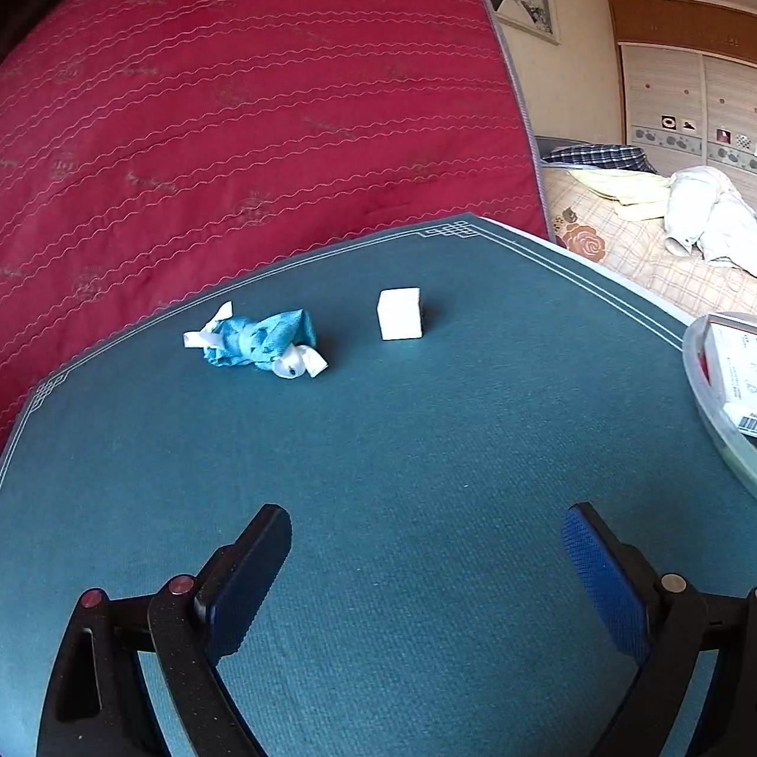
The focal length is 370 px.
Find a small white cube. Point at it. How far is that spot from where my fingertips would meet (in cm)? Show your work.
Where the fingertips would meet: at (428, 501), depth ≈ 13.1 cm
Small white cube: at (400, 313), depth ≈ 27.1 cm
Ahead = object depth - fingertip depth = 27.1 - 13.1 = 14.0 cm
Right of the fingertips ≈ -2.1 cm
Down from the fingertips ≈ -10.4 cm
Distance = sqrt(ahead^2 + right^2 + down^2) = sqrt(14.0^2 + (-2.1)^2 + (-10.4)^2) = 17.6 cm
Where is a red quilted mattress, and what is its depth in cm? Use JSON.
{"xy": [219, 135], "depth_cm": 40.4}
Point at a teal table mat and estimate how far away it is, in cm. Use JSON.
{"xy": [427, 439], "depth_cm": 21.1}
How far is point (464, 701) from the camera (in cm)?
10.9
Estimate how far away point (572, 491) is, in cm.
17.6
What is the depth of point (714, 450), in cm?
18.0
